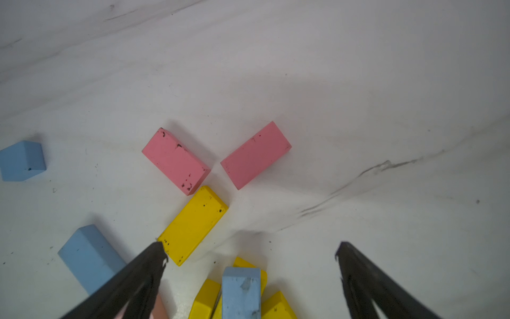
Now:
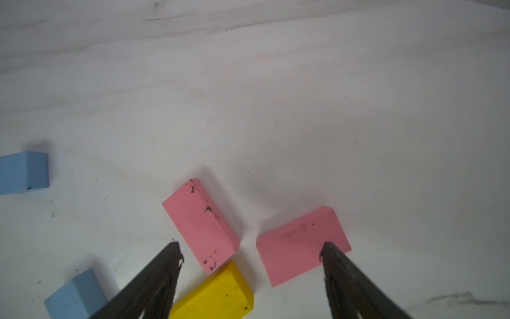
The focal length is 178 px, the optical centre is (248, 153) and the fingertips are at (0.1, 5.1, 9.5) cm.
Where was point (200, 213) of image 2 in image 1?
[173, 150]
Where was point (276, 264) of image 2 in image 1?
[237, 171]
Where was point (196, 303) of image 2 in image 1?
[180, 218]
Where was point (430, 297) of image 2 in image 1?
[361, 171]
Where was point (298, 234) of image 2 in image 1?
[250, 145]
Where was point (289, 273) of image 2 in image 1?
[249, 175]
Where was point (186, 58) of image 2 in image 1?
[144, 42]
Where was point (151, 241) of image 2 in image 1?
[139, 188]
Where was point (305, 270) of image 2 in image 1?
[261, 170]
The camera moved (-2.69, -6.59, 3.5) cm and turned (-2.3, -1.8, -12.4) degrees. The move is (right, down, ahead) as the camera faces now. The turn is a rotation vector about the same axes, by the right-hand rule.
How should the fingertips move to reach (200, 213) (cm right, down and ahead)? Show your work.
In image 1: (173, 150)
Lens distortion: small
With the camera's turn undone = (173, 150) rotated by (2.3, 1.8, 12.4) degrees = (182, 128)
Shift in y = 128 − 213 = -85 px
Pixels from centre = 128 − 153 = -25 px
Depth = (focal length × move down − pixels from centre × move ahead) / shift = (178 × (-6.59) − (-25) × 3.5) / (-85) = (-1173.02 − (-87.5)) / (-85) = -1085.52 / (-85) = 12.8 cm
Right of the camera ≈ -3.4 cm
Down from the camera ≈ 4.0 cm
Offset = (right, down, depth) − fingertips = (-3.4, 4.0, 12.8) − (0.1, 5.1, 9.5) = (-3.5, -1.1, 3.3) cm
Between the fingers? no
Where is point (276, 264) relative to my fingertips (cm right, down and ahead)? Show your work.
In image 1: (237, 171)
Lens distortion: small
With the camera's turn undone = (237, 171) rotated by (2.3, 1.8, 12.4) degrees = (240, 162)
Shift in y = 162 − 264 = -102 px
Pixels from centre = 162 − 153 = 9 px
Depth = (focal length × move down − pixels from centre × move ahead) / shift = (178 × (-6.59) − 9 × 3.5) / (-102) = (-1173.02 − 31.5) / (-102) = -1204.52 / (-102) = 11.8 cm
Right of the camera ≈ 1.8 cm
Down from the camera ≈ 6.8 cm
Offset = (right, down, depth) − fingertips = (1.8, 6.8, 11.8) − (0.1, 5.1, 9.5) = (1.7, 1.7, 2.3) cm
Between the fingers? no
